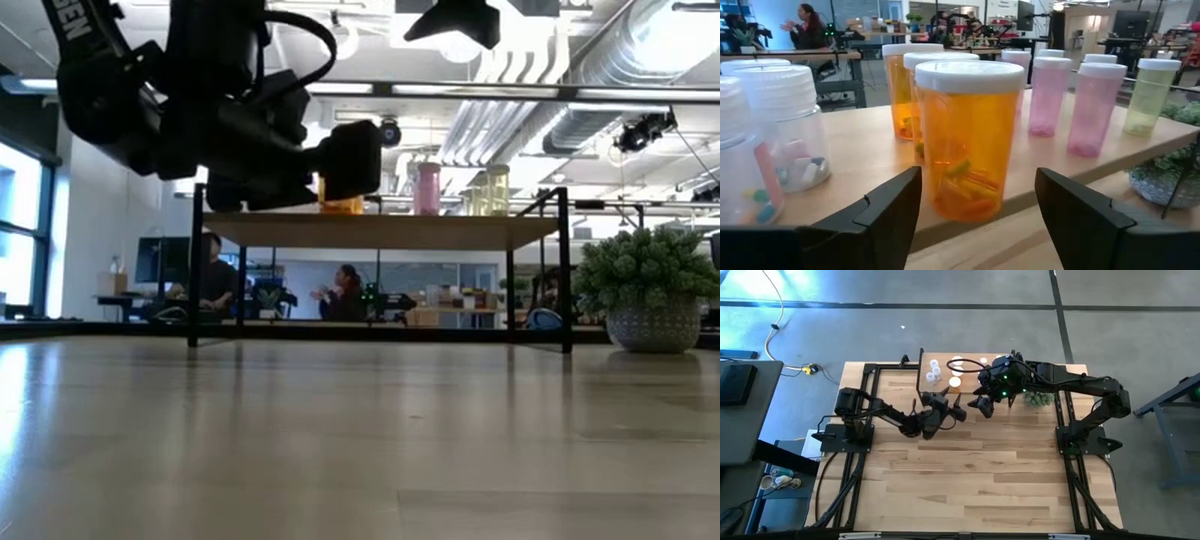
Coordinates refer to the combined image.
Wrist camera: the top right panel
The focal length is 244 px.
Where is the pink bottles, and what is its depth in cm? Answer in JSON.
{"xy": [1048, 95], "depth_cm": 19.1}
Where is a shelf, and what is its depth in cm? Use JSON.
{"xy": [863, 146], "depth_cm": 18.2}
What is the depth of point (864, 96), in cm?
276.2
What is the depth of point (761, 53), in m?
2.561
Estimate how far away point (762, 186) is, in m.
0.107
